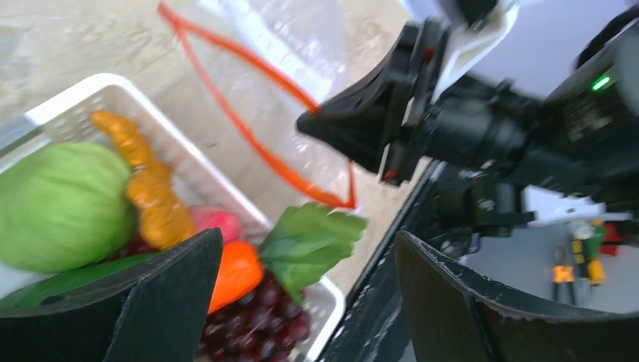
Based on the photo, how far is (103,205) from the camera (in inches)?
8.75

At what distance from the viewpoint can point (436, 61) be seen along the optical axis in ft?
0.60

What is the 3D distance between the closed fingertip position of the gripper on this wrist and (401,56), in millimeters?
115

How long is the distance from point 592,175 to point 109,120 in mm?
328

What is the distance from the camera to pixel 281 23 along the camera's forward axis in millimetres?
431

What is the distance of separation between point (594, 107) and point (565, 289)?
0.77m

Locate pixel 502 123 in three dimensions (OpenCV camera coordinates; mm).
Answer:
(104, -34, 188)

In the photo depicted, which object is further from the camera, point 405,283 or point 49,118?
point 49,118

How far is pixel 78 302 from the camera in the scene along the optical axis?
0.07 metres

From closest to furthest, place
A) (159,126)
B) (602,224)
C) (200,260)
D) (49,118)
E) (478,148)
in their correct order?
(200,260) < (478,148) < (49,118) < (159,126) < (602,224)

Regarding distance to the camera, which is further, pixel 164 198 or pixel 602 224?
pixel 602 224

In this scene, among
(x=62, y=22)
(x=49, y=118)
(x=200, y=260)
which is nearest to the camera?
(x=200, y=260)

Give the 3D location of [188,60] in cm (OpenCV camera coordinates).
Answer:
(-15.0, -13.5, 35.8)

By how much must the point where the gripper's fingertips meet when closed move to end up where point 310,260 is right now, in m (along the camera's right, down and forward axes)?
(-0.004, 0.042, 0.128)

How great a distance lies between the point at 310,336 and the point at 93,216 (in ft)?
0.70

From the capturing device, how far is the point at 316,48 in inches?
17.98

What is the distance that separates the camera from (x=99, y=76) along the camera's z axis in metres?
0.24

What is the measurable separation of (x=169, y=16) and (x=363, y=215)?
33.9 cm

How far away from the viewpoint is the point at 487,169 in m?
0.21

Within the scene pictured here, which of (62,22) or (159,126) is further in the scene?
(62,22)

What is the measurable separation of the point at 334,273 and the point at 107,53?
35.1 cm

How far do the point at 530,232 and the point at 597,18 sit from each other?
1.326 feet

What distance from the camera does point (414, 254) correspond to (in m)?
0.11

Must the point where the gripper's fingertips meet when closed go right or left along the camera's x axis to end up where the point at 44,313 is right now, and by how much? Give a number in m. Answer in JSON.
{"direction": "left", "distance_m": 0.041}

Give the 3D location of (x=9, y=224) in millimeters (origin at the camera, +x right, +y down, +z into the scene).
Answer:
(-200, 27, 205)

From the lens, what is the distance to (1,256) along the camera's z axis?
21.2 cm

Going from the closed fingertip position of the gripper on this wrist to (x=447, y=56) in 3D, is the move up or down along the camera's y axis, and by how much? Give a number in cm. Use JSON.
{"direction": "up", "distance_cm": 9.1}
